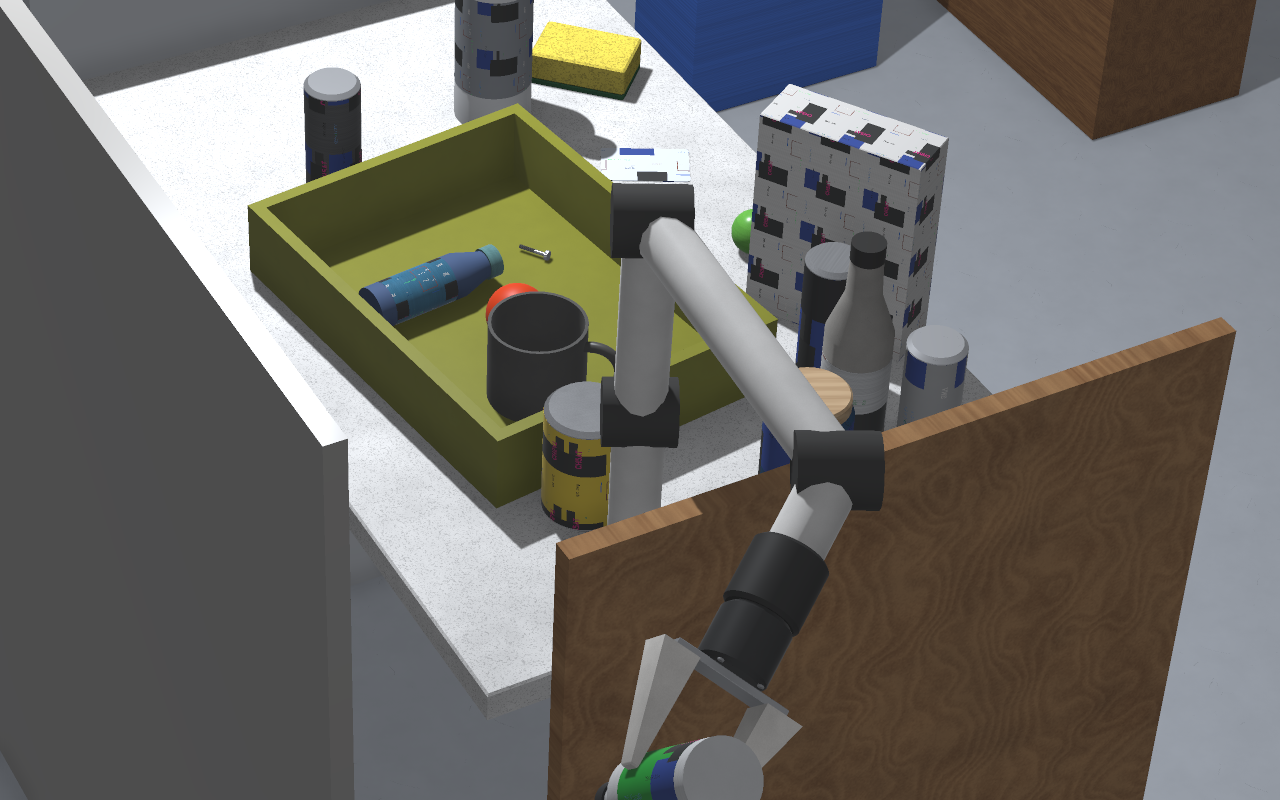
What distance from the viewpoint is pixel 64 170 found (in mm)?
2775

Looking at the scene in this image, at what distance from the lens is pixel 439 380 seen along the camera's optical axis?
9.304 feet

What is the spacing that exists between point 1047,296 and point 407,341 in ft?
5.594

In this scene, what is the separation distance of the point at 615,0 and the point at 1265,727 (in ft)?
5.461

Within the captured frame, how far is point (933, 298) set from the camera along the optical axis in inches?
172.98

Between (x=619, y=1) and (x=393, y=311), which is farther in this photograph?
(x=619, y=1)

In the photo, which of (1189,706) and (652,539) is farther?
(1189,706)

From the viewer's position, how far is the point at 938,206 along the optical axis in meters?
2.947

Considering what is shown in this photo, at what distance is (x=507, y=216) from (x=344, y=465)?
77.7 cm

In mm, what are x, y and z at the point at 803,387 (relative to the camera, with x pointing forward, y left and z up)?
(2349, -116, 9)

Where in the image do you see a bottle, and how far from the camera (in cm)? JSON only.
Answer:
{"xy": [863, 333], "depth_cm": 278.4}

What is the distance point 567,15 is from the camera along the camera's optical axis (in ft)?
11.227

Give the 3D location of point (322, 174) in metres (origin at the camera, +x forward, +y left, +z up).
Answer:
(3.111, 0.298, 0.212)

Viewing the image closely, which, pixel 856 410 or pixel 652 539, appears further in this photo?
pixel 856 410

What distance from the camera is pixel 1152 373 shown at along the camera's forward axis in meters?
2.603

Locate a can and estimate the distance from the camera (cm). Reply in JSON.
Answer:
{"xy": [575, 459], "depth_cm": 275.2}

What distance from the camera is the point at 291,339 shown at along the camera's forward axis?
9.812 ft

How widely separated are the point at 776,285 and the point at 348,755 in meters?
0.676

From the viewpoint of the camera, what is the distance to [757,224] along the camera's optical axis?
299.5 centimetres
